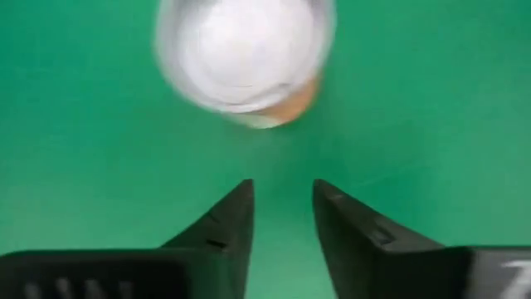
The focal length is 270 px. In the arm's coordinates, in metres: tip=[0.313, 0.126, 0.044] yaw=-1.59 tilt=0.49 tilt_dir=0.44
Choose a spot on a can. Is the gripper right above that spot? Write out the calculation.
Can: pixel (242, 49)
Where the gripper would land: (304, 185)
Error right in the picture ≈ -0.016 m
Error up in the picture ≈ 0.056 m
Picture right, in the arm's axes = (cos(yaw), sin(yaw)) = (cos(-1.59), sin(-1.59)) = (-0.019, -1.000)
Picture up, in the arm's axes = (-sin(yaw), cos(yaw)) = (1.000, -0.019)
Move = error right * picture right + error up * picture up = -0.016 * (-0.019, -1.000) + 0.056 * (1.000, -0.019) = (0.056, 0.015) m
Target = tip + move = (0.313, 0.126) + (0.056, 0.015) = (0.369, 0.141) m
Length of the move = sqrt(0.056^2 + 0.015^2) = 0.058 m
Lined up (within 0.02 m)? 0.058 >= 0.02, so no
